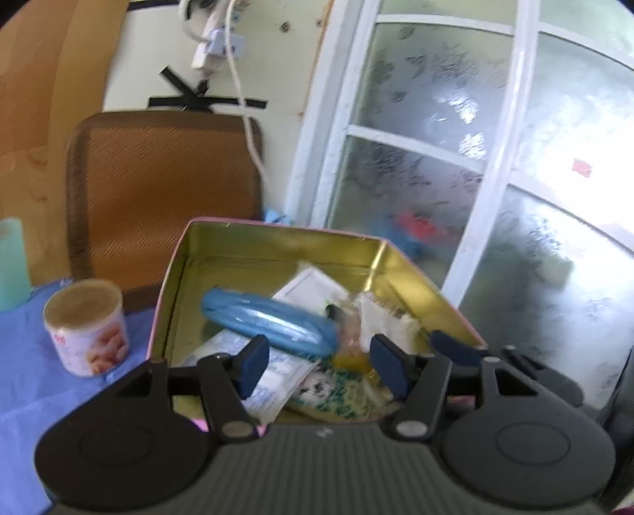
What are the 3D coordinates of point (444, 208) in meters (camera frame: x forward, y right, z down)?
(0.477, 0.209, -0.111)

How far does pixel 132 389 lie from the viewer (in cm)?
7.2

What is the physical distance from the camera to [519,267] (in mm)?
379

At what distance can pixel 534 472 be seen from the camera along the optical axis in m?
0.039

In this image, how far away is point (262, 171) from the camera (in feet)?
1.849

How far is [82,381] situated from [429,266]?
0.542 meters

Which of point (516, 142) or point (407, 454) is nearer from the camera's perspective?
point (407, 454)

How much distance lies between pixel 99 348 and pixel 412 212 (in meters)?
0.517

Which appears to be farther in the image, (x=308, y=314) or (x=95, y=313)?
(x=308, y=314)

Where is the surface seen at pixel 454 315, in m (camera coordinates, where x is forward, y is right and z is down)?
(0.312, 0.149, 0.050)

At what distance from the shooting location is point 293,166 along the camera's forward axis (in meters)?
0.622

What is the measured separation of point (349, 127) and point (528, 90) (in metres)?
0.373

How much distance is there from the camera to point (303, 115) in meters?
0.574

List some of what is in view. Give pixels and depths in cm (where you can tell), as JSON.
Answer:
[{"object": "blue tablecloth", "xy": [24, 380]}, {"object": "open tin", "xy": [277, 246], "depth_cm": 42.7}, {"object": "blue roll", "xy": [270, 323], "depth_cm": 26.3}, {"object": "lidded white tub", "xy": [85, 327], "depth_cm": 17.7}]

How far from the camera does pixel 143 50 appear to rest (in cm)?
28.4

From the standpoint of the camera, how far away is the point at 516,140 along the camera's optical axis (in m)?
0.334

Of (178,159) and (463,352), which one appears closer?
(463,352)

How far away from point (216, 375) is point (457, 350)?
17.7 cm
